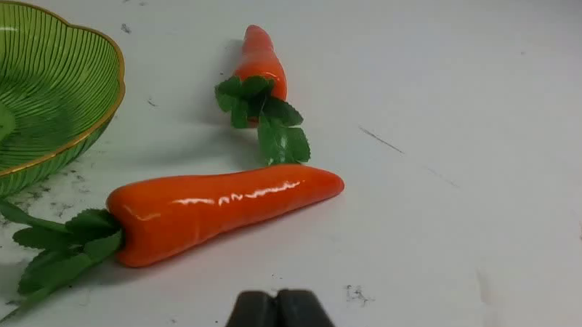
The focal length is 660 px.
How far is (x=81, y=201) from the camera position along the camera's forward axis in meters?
0.37

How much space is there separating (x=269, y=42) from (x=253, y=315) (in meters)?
0.44

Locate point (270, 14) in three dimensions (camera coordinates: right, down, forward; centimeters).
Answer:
(-1.9, -14.0, 61.8)

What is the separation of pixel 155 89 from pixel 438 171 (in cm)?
21.1

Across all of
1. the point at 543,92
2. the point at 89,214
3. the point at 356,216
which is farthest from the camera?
the point at 543,92

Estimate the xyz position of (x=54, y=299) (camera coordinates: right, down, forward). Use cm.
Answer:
(-11.4, 6.5, 31.1)

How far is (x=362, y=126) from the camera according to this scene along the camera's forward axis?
472 millimetres

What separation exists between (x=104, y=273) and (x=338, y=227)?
133 millimetres

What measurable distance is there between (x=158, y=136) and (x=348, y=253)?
6.08 inches

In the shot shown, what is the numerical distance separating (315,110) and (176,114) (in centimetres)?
10.1

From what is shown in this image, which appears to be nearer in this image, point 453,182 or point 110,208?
point 110,208

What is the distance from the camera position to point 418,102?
51.0cm

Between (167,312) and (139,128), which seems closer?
(167,312)

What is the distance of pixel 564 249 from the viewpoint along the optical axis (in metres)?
0.39

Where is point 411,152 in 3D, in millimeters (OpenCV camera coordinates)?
(81, -7, 451)

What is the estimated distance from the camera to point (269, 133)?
1.371 ft

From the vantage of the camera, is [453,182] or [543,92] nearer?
[453,182]

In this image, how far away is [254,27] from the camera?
21.49 inches

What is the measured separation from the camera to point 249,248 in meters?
0.36

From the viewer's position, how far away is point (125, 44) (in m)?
0.54

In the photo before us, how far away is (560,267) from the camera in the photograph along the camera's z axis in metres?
0.37

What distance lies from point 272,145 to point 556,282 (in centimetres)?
18.0

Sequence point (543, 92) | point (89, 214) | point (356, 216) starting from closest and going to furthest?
point (89, 214) → point (356, 216) → point (543, 92)
